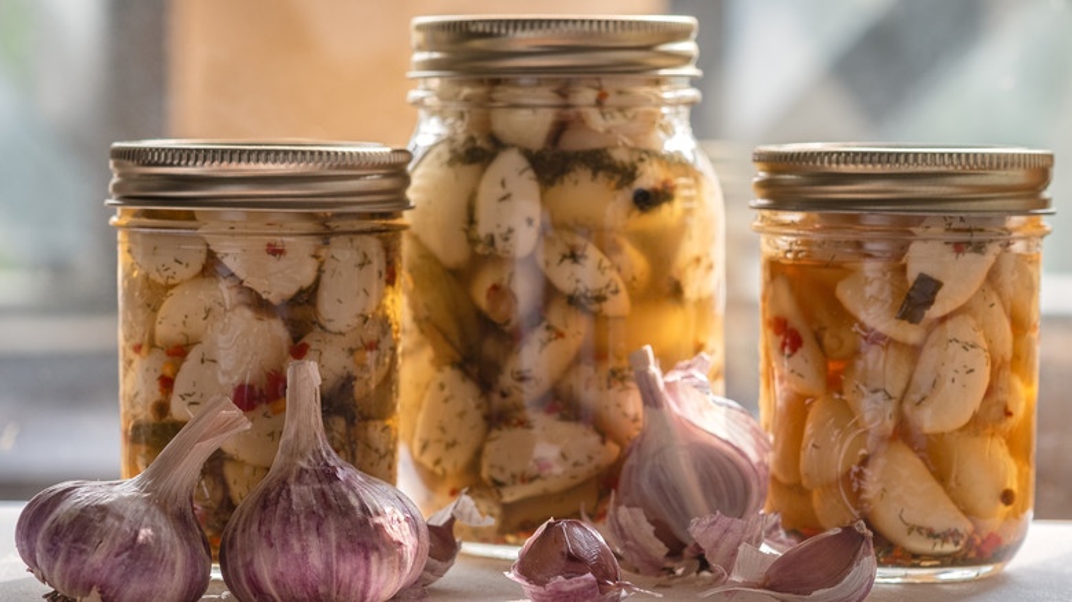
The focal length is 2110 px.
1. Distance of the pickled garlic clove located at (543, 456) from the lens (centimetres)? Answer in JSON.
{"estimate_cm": 53.7}
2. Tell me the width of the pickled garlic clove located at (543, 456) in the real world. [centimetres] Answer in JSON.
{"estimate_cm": 2.1}
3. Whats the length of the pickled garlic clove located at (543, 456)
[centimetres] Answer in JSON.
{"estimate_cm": 3.5}
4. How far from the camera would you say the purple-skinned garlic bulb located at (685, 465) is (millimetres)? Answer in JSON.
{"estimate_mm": 524}
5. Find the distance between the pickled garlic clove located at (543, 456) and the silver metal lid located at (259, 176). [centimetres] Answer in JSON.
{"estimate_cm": 10.3}
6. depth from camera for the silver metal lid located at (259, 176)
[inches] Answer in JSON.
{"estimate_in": 19.7}
